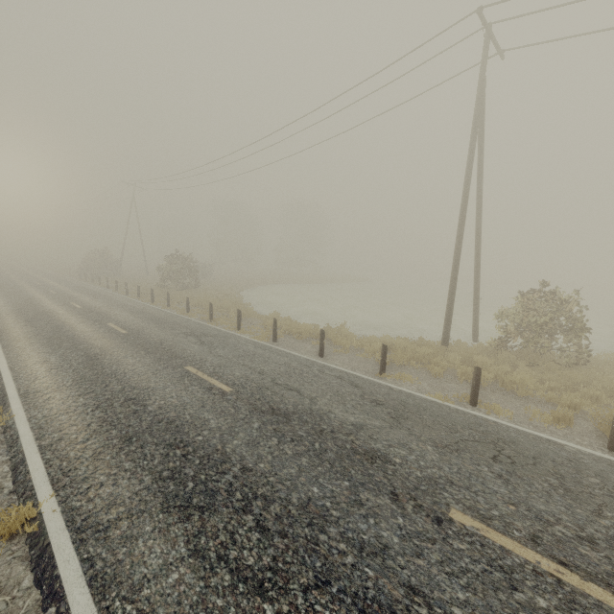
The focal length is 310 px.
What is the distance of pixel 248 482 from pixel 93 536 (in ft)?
6.31

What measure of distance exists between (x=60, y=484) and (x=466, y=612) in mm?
5373

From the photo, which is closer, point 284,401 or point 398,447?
point 398,447

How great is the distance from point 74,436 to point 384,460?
5.56 m

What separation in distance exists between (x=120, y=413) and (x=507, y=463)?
7393 mm

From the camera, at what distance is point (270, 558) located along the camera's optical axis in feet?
11.3

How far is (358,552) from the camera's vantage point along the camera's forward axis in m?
3.54

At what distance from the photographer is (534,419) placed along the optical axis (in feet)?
24.1

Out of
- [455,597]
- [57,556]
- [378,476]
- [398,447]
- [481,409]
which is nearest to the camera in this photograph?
[455,597]

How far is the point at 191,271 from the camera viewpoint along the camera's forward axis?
89.6 ft

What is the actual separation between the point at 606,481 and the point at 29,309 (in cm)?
2301

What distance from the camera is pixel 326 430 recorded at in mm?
5988

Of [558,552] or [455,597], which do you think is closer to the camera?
[455,597]

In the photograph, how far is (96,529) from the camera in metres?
3.80

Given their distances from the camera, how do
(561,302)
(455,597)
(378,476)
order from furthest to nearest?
(561,302) → (378,476) → (455,597)

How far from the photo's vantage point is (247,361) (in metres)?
9.77

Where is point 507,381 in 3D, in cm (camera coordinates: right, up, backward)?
(589, -218, -900)

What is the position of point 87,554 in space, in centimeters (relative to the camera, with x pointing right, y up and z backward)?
(-249, -281, -349)

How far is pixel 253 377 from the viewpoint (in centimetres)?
845

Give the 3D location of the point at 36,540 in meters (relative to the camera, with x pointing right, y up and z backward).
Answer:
(-3.27, -2.83, -3.71)

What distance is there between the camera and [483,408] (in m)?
7.72

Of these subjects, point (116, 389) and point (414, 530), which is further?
point (116, 389)

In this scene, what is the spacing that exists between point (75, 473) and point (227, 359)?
531cm
